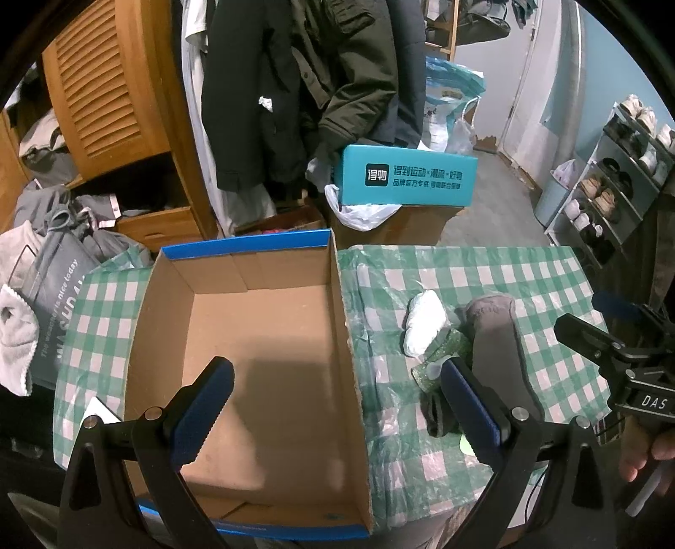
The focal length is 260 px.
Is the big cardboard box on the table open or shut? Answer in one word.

Open

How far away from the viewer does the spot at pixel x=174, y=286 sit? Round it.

31 centimetres

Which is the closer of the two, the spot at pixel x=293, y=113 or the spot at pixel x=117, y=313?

the spot at pixel x=117, y=313

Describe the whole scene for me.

A cluttered room is seen from above a table, with dark gripper arms reaching in from the bottom of the view. Several soft items and a cardboard container rest on a checked cloth. Behind the table are hanging jackets, a wooden cabinet, a turquoise carton and a rack by a blue wall.

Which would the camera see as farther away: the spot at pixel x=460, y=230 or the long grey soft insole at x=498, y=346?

the spot at pixel x=460, y=230

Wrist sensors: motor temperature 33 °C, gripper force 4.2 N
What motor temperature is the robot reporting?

The motor temperature is 33 °C.

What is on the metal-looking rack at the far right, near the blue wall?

Several pairs of shoes are on the rack.

